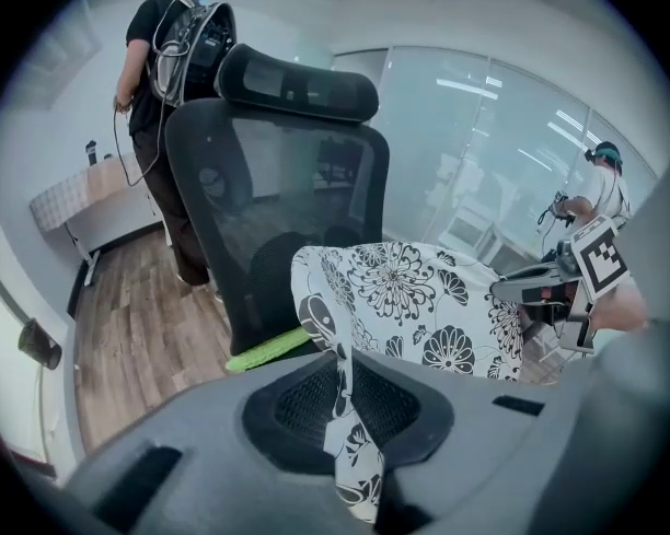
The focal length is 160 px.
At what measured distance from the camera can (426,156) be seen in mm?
1407

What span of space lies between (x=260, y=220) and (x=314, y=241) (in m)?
0.124

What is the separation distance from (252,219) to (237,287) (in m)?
0.127

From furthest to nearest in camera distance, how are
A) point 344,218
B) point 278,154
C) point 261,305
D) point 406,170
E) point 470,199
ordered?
1. point 406,170
2. point 470,199
3. point 344,218
4. point 261,305
5. point 278,154

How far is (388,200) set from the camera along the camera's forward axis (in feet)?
6.221

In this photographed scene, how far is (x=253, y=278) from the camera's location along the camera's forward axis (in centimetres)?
29.5

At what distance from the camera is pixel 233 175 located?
0.764 ft

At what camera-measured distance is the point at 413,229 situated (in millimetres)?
1834

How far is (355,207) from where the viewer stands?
0.398 metres

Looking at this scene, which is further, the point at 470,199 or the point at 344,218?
the point at 470,199

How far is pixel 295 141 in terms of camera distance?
0.274 metres

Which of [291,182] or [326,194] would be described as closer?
[291,182]

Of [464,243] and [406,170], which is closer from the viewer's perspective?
[464,243]

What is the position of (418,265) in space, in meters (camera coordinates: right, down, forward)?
(0.116, -0.003, 0.215)

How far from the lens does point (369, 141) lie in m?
0.367

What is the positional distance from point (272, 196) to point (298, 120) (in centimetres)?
16.9

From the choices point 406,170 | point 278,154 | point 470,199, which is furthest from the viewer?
point 406,170

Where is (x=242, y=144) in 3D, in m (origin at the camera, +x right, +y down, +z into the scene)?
(-0.159, -0.211, 0.225)

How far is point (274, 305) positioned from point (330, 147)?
36.6 cm

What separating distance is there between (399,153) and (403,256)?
6.371ft

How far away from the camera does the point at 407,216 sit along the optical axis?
5.958 feet

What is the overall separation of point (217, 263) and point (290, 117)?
12.16 inches

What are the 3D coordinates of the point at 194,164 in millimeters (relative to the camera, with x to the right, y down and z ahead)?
(-222, -163, 190)
